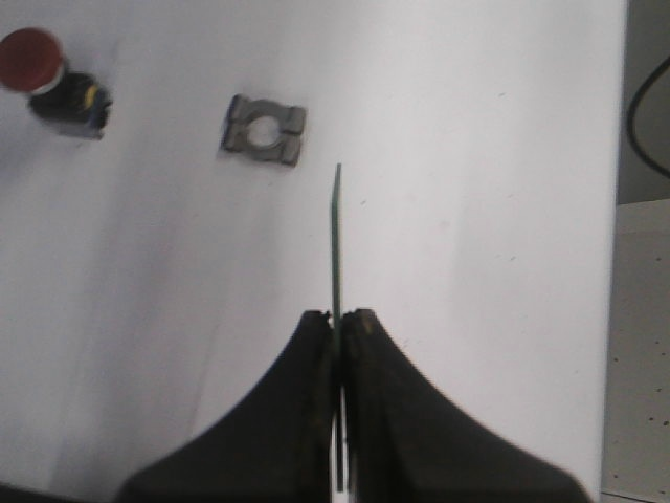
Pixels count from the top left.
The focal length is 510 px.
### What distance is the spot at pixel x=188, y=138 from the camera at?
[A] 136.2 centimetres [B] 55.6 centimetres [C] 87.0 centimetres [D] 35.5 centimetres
[D] 35.5 centimetres

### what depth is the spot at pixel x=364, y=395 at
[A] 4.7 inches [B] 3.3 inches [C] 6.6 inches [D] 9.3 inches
[B] 3.3 inches

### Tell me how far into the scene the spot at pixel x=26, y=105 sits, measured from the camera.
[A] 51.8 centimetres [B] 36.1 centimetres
[B] 36.1 centimetres

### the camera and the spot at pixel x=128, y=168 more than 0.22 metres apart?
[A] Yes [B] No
[A] Yes

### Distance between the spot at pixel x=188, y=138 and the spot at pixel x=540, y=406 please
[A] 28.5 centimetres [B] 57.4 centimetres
[A] 28.5 centimetres

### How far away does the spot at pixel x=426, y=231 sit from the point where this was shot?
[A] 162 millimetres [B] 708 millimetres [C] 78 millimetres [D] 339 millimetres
[D] 339 millimetres

